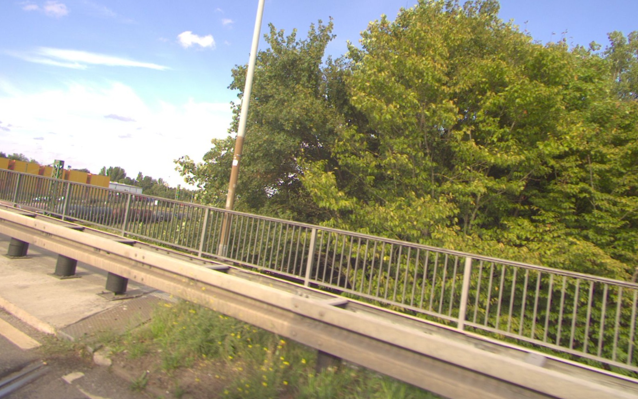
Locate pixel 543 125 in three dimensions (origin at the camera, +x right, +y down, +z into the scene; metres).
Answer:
(5.50, -1.75, 9.44)

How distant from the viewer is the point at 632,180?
9.55 metres

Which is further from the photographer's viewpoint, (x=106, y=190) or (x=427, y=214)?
(x=106, y=190)

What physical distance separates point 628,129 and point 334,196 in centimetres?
806

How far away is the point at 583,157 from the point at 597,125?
1038mm

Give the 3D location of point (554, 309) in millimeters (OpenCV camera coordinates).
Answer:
(5169, 2314, 8443)

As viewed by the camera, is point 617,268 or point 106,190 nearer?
point 617,268

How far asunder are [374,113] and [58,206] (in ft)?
27.9

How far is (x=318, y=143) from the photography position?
32.0 ft

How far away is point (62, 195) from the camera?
10755 mm

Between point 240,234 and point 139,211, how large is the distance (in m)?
2.24

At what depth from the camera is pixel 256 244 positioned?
24.1ft

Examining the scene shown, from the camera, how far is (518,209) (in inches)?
449

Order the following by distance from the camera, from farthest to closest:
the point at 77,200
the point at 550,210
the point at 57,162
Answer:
the point at 57,162 → the point at 77,200 → the point at 550,210

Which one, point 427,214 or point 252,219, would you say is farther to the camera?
point 252,219

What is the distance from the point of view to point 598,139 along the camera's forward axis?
9.06m

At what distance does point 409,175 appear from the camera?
936 centimetres

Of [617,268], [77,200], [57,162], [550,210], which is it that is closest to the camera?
[617,268]

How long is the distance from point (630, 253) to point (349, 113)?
762 centimetres

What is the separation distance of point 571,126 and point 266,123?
710cm

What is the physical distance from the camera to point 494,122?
891cm

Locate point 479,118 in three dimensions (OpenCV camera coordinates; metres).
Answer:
(3.55, -1.73, 8.66)

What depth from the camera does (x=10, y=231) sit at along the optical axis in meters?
5.44
